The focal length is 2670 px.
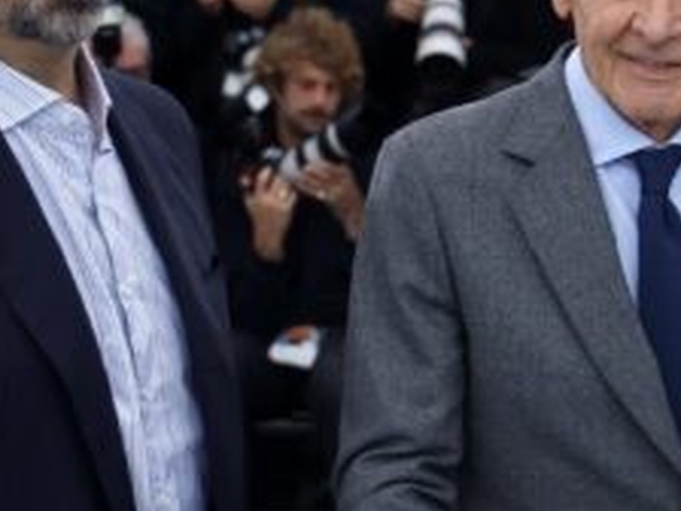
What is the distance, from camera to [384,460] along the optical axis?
2226mm

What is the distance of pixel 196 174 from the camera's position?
2.70 m

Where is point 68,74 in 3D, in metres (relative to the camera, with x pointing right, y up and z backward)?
(-0.25, 0.17, -2.48)

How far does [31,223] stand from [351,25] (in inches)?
143

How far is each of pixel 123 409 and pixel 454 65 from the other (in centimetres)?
341

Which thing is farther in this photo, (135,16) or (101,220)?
(135,16)

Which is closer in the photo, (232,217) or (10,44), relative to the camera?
(10,44)

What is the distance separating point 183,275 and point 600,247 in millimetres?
428

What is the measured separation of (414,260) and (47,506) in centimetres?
38

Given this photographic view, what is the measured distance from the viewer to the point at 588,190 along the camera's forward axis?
2.27 m

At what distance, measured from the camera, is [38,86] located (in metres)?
2.44

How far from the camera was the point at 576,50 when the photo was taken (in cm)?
236

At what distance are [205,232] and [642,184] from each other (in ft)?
1.63

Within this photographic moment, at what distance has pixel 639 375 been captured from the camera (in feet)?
7.28

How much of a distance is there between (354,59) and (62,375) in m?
3.53

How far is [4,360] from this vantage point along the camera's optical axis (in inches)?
91.1

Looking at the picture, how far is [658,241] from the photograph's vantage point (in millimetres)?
2274

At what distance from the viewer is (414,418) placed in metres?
2.22

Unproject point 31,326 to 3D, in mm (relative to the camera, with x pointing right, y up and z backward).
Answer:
(-263, -61, -2317)

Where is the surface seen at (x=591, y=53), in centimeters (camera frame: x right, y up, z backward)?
(21, 17, -225)

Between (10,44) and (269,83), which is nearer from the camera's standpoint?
(10,44)
